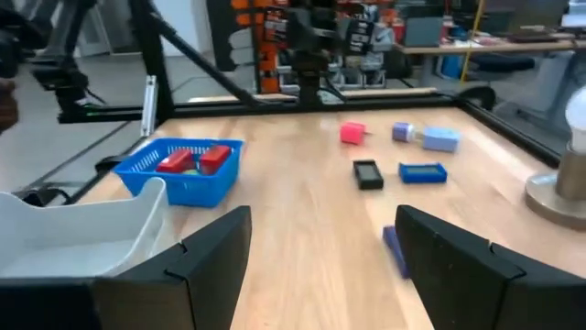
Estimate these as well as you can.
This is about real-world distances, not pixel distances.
- measured distance point <329, 119> to point <189, 127>: 32.1 cm
- depth separation point <189, 127> to point <409, 14>: 132.9 cm
- point <5, 234> or point <329, 119> farther away: Point <329, 119>
- measured depth of point <379, 272>: 29.2 cm
- range to point <11, 237>: 31.7 cm
